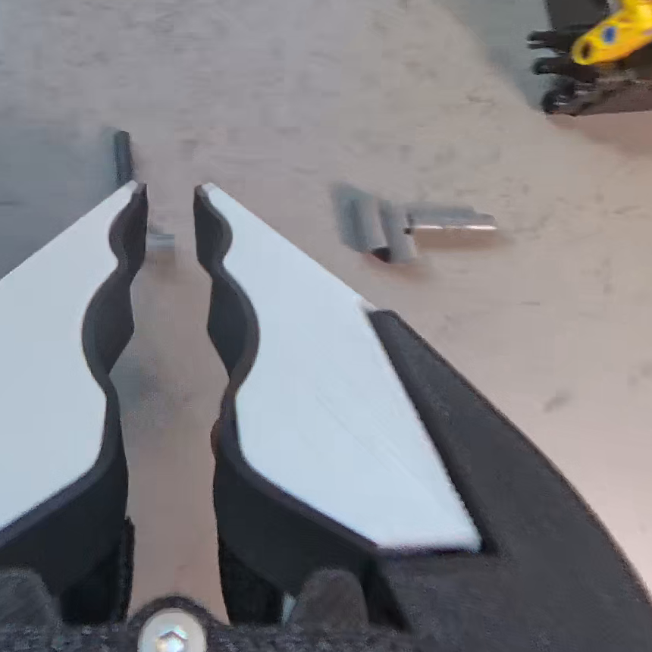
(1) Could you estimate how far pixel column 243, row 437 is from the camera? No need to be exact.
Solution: Somewhere near 0.08 m.
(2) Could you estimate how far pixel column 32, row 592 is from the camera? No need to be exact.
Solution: Somewhere near 0.06 m.
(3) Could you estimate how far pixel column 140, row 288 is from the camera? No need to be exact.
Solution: Somewhere near 0.16 m.
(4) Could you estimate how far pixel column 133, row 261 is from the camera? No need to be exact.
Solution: Somewhere near 0.12 m.
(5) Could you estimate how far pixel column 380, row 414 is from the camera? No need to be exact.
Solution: Somewhere near 0.08 m.
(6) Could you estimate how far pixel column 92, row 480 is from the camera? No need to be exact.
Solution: Somewhere near 0.07 m.
